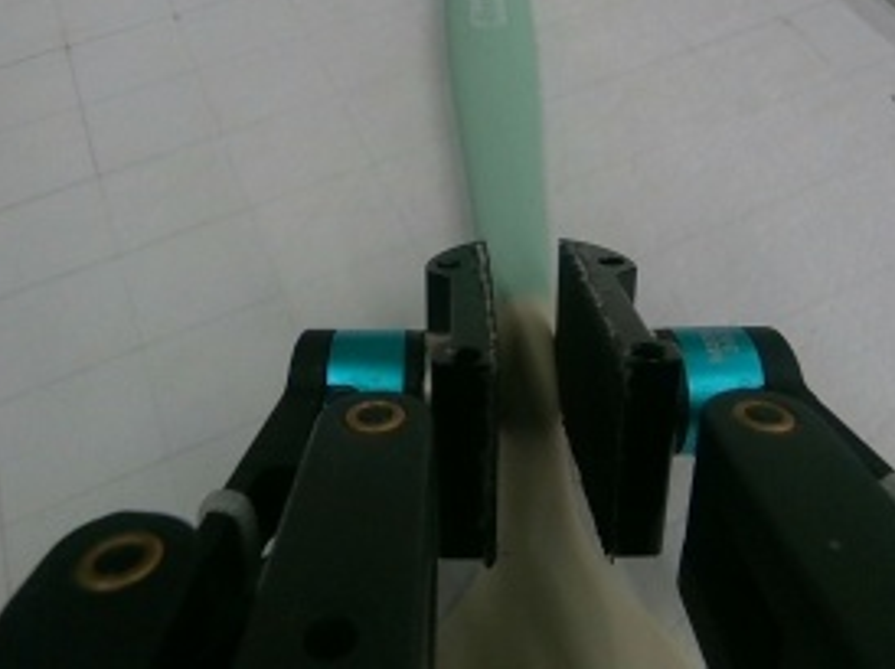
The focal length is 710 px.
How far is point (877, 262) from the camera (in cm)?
12.1
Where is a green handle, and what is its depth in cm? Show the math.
Position in the image: (494, 99)
Edge pixels: (454, 115), (539, 108)
Size in the image = √((539 − 454)² + (115 − 108)²) = 85 px
Physical size ≈ 1.6 cm
Distance from the camera = focal length × physical size / size in the image = 710 × 1.6 / 85 = 13.4 cm
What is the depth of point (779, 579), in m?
0.052
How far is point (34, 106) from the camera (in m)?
0.142
